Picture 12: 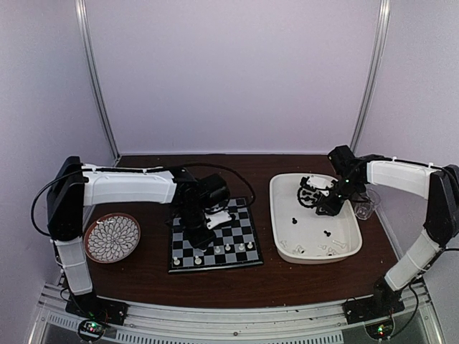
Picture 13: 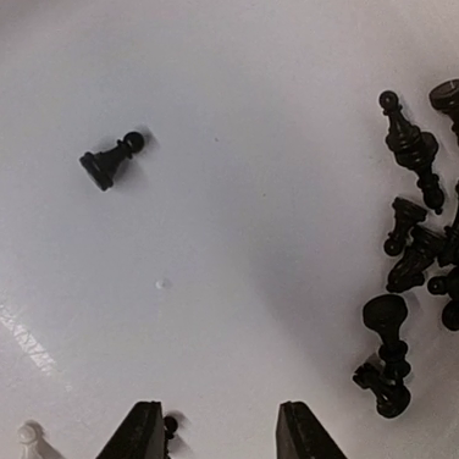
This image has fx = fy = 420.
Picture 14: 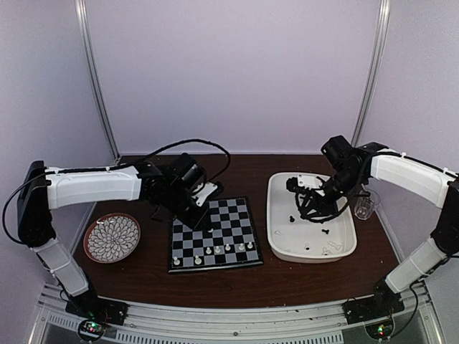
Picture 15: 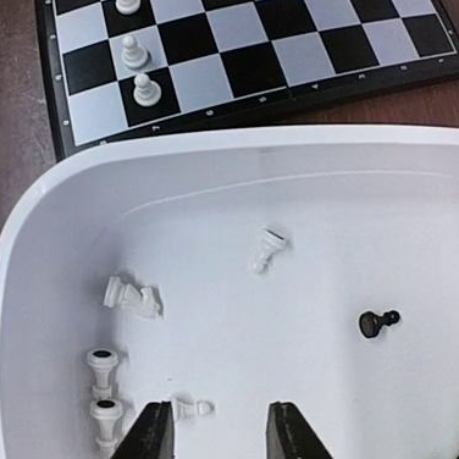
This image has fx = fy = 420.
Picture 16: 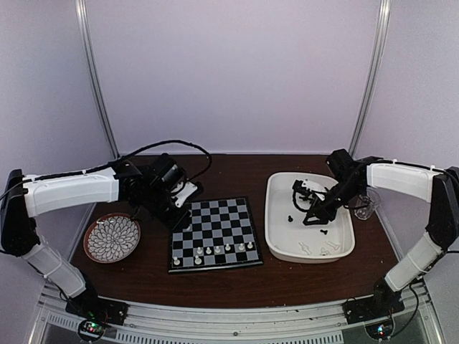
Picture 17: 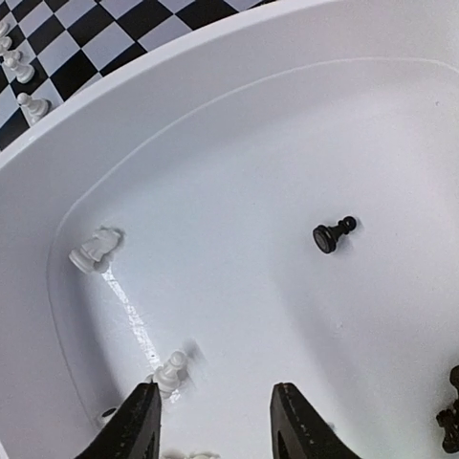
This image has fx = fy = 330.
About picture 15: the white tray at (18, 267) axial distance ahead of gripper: 0.08 meters
